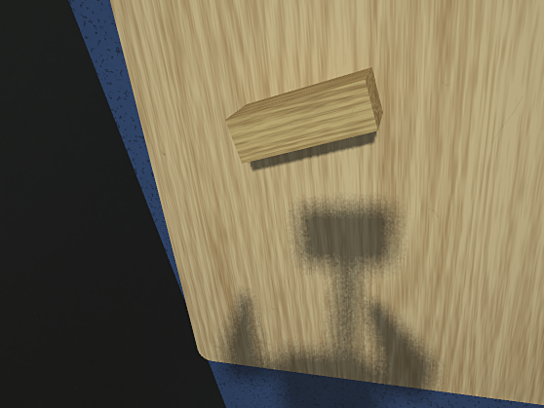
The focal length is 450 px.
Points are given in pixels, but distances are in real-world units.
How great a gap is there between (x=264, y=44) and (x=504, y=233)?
0.721 feet

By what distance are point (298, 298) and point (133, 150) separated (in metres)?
0.195

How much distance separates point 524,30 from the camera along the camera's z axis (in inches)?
10.52

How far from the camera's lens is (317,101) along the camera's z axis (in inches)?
11.01

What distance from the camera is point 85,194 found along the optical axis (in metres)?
0.805

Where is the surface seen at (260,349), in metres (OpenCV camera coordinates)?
(-0.011, 0.146, 0.449)

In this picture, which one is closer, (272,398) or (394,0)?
(394,0)

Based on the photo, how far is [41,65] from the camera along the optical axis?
74.4 centimetres

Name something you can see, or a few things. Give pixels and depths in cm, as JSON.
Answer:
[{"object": "block", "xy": [307, 117], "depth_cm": 28.6}]

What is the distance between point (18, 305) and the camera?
661 mm

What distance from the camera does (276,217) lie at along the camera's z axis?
376mm

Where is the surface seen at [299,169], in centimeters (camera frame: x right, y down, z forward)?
(2.2, -2.6, 35.0)

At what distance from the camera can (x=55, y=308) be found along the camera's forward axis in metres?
0.720

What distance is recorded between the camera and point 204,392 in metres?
1.103

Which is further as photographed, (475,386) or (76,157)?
(76,157)

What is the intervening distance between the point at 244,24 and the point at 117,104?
129 mm

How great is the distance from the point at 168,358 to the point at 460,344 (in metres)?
0.750
